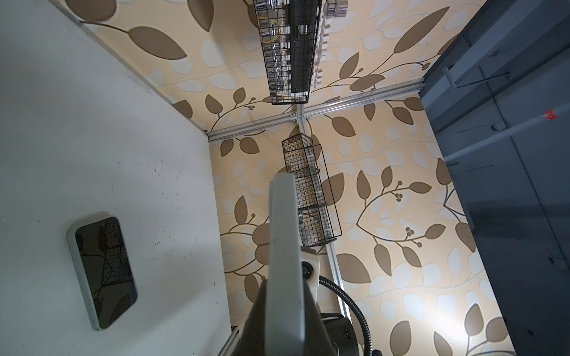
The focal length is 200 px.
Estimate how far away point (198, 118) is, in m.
0.76
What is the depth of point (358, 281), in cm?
73.1
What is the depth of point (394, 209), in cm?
77.1
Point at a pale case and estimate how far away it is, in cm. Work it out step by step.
Position in the image: (101, 271)
Opposite edges: (89, 216), (117, 319)
Apparent size = sqrt((117 - 89)^2 + (319 - 216)^2) = 107 px
Actual size: about 15.6 cm
Distance = focal length * actual size / apparent size = 200 * 15.6 / 107 = 29.2 cm
